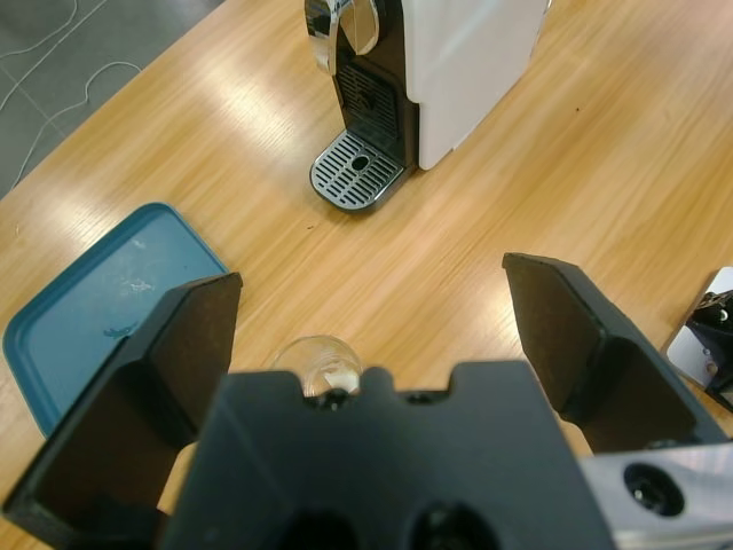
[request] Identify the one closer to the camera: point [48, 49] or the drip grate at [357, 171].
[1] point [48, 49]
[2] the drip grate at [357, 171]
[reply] 2
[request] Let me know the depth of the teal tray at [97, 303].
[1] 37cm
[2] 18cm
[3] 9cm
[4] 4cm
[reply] 1
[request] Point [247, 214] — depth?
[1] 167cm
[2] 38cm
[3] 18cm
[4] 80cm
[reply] 2
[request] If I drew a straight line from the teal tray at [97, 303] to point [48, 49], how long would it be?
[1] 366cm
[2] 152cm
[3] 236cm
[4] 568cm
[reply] 3
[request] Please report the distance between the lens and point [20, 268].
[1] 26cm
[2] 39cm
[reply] 2
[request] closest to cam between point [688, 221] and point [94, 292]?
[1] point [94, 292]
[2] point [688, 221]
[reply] 2
